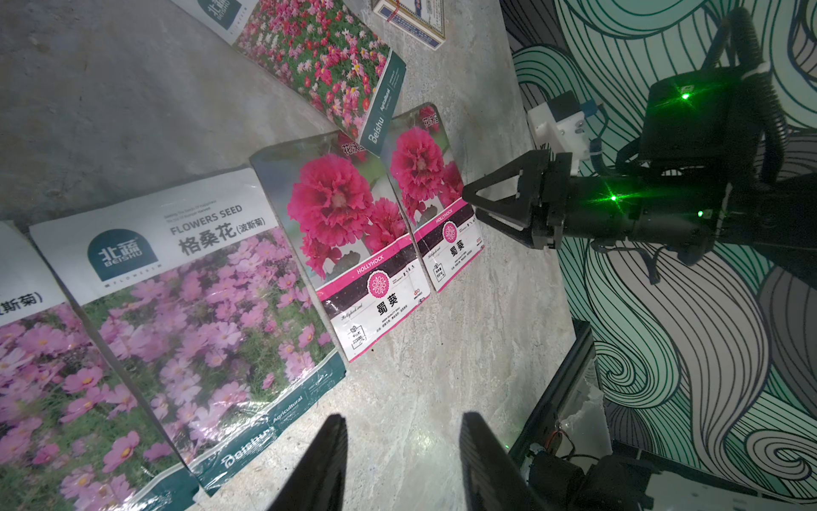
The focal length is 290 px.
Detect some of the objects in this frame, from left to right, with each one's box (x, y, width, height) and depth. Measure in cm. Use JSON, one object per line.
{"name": "pink flower seed packet", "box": [31, 168, 314, 326], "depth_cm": 18.4}
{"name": "pink flower seed packet", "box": [172, 0, 234, 154], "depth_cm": 24.7}
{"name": "pink flower seed packet", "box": [250, 132, 180, 229], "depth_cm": 24.8}
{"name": "pink flower seed packet", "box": [380, 103, 104, 189], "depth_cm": 31.7}

